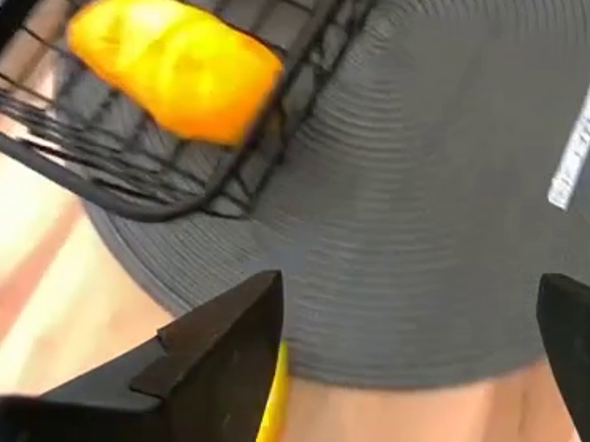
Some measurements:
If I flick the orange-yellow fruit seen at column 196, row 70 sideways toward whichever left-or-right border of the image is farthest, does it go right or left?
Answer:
Right.
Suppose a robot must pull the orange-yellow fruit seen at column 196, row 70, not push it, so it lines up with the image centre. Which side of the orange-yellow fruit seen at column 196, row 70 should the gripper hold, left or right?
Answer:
Right.
